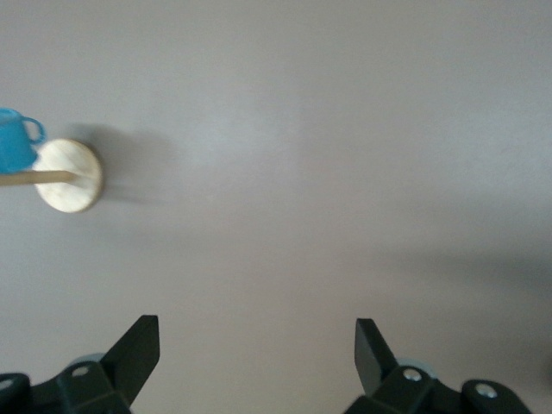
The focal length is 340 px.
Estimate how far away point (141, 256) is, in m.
0.593
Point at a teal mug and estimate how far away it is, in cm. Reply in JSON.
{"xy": [15, 142], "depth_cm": 45.2}
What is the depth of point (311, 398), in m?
0.568
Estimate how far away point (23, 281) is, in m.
0.651
